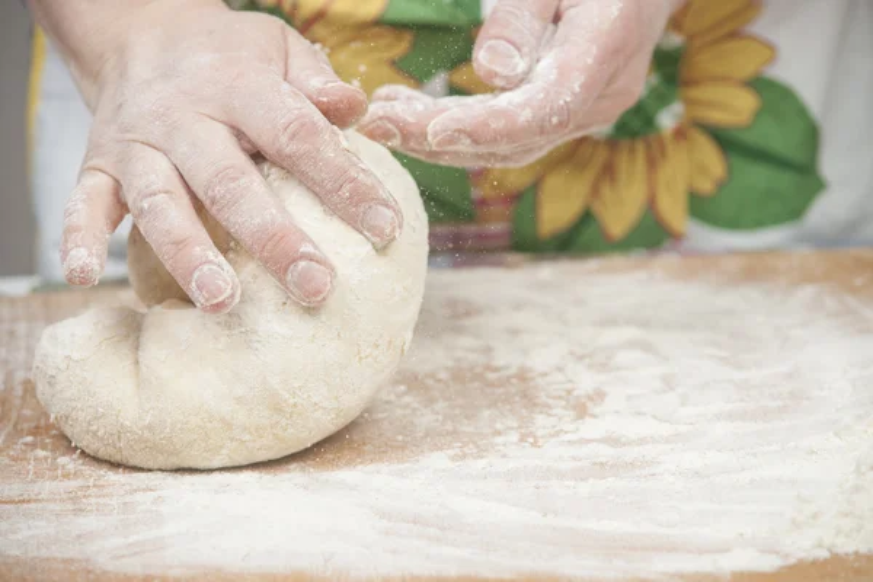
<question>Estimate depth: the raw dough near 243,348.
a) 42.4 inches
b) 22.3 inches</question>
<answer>b</answer>
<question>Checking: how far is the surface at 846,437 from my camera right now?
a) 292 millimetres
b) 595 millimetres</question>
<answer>b</answer>
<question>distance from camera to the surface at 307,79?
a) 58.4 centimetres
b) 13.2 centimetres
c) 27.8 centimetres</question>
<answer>a</answer>
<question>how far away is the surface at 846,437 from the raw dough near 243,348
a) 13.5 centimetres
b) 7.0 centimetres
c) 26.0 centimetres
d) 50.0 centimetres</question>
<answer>c</answer>
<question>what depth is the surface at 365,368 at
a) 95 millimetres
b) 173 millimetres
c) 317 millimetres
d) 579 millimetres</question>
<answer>d</answer>
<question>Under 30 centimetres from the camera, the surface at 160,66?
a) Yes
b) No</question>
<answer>b</answer>
